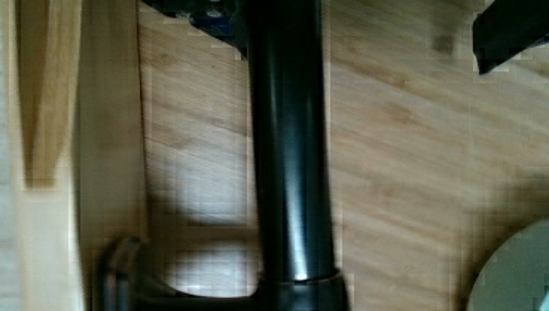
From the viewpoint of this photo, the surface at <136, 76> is 18.1 cm away.
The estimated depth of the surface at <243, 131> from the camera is 19.8 cm.
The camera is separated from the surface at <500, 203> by 21.3 cm.
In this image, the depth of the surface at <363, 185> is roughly 20.6 cm.
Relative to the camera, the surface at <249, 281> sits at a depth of 20.0 cm.
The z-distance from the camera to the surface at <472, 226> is 21.2 cm.
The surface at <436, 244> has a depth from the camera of 21.0 cm.
